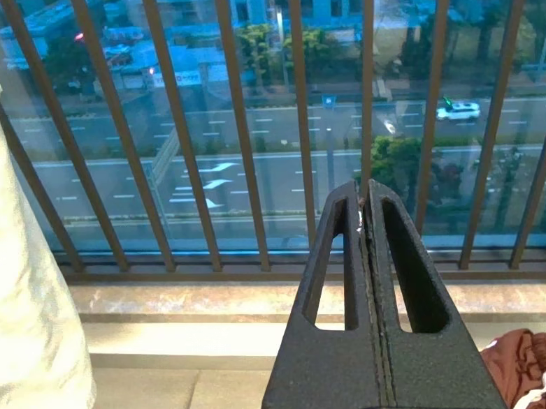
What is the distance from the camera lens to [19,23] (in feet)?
2.860

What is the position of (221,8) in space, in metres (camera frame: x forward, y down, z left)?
(0.809, -0.341, 0.089)

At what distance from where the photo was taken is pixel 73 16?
85.3 cm

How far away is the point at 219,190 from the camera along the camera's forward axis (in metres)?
1.091

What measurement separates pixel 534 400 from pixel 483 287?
1.387 ft

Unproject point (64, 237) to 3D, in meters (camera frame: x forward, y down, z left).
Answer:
(1.203, 0.085, 0.526)

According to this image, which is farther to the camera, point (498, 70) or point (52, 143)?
point (52, 143)

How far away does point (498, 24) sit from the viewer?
0.772 meters

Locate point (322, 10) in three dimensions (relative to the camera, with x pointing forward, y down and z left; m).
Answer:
(0.794, -0.338, -0.086)

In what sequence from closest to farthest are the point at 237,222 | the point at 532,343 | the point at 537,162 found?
the point at 532,343 → the point at 537,162 → the point at 237,222

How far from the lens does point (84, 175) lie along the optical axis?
1.085m

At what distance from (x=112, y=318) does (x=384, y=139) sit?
32.67 inches

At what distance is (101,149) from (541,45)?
924mm

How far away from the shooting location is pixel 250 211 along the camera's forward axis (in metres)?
1.122

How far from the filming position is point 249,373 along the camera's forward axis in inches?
51.84

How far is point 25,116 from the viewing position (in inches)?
40.04

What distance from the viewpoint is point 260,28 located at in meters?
0.827

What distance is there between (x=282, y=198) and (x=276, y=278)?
0.235 meters

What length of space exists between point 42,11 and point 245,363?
3.195ft

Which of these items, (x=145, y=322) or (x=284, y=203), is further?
(x=145, y=322)

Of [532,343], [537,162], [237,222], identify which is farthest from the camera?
[237,222]

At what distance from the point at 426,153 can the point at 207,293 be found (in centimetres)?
66.3

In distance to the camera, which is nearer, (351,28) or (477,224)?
(351,28)
